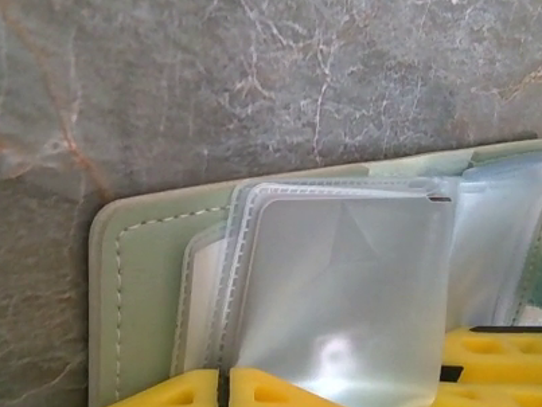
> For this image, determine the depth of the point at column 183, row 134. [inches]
~3.0 inches
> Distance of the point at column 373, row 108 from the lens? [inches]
~4.2 inches
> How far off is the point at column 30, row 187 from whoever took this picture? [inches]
~2.5 inches
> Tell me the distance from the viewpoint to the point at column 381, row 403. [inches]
~4.4 inches
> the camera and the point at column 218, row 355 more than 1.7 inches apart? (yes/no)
Yes
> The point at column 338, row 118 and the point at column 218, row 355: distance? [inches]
~1.9 inches
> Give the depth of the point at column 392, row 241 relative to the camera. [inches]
~4.3 inches
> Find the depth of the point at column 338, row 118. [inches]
~4.0 inches
